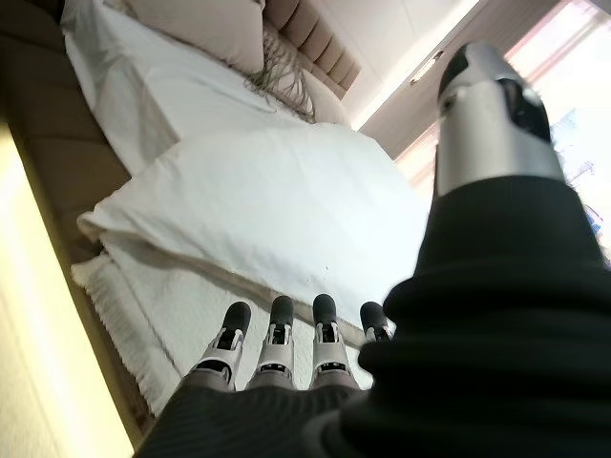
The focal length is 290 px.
What's the distance from my viewpoint to the spot at pixel column 296, row 242? In cm, please. Round it.
49
Can you tell how far the spot at pixel column 21, row 394 is from the camera? In cm, please. Round it.
48
What is the depth value of the spot at pixel column 368, row 72? In cm, please. Round it.
250
What distance separates the spot at pixel column 164, row 350 from the spot at pixel column 296, row 242? In cm, please. Round it.
26
How far is the spot at pixel column 164, row 350 from me, looking through this camera? In cm, please. Round it.
43
Range to the spot at pixel column 130, row 38? In cm, please. Round it.
75
Which is closer: the spot at pixel column 394, row 259, the spot at pixel column 272, row 181?
spot at pixel column 272, row 181
